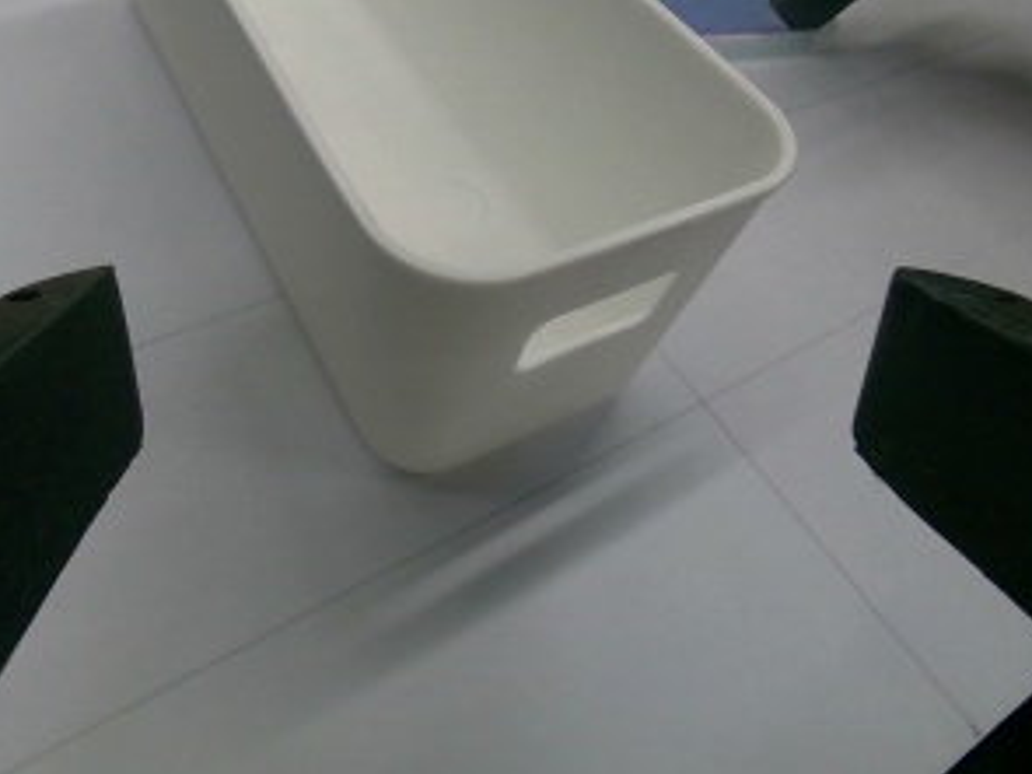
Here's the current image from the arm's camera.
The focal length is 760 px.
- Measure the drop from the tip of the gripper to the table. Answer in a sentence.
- The tool tip's height over the table is 4.2 inches.
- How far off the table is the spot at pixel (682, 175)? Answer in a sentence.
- The spot at pixel (682, 175) is 2.6 inches above the table.
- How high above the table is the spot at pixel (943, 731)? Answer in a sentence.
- Measured up from the table, the spot at pixel (943, 731) is at 0.0 inches.
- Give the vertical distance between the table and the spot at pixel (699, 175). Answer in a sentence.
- Measured up from the table, the spot at pixel (699, 175) is at 2.8 inches.
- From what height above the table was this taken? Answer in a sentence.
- The camera is 7.6 inches above the table.
